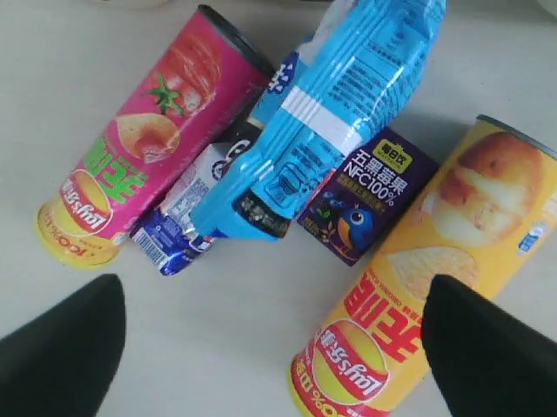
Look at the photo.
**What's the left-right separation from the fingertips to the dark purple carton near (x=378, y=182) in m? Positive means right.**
+0.07

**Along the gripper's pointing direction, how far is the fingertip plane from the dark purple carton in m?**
0.16

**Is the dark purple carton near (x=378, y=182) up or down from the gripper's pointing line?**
down

